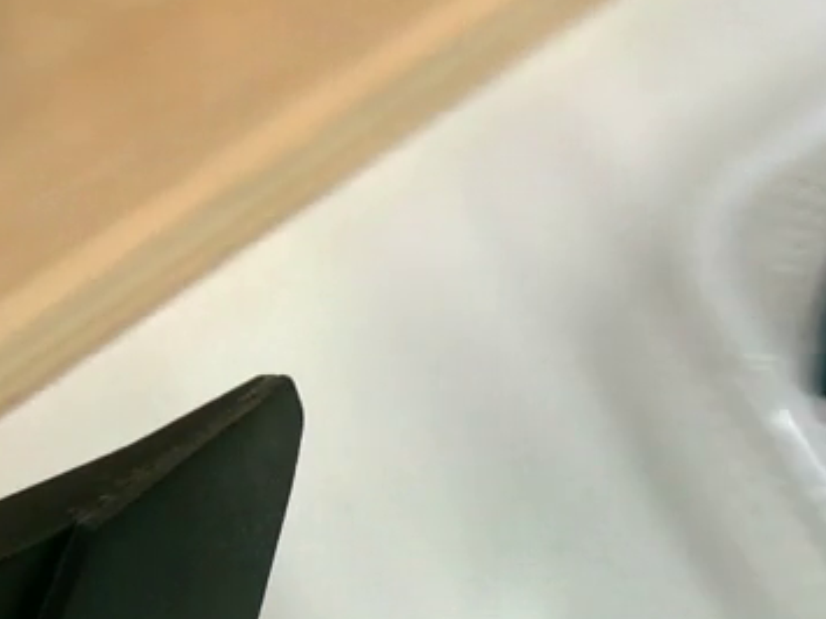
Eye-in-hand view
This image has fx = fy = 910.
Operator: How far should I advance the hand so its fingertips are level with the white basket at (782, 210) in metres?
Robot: 0.143 m.
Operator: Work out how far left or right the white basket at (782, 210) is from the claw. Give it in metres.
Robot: Right: 0.079 m.
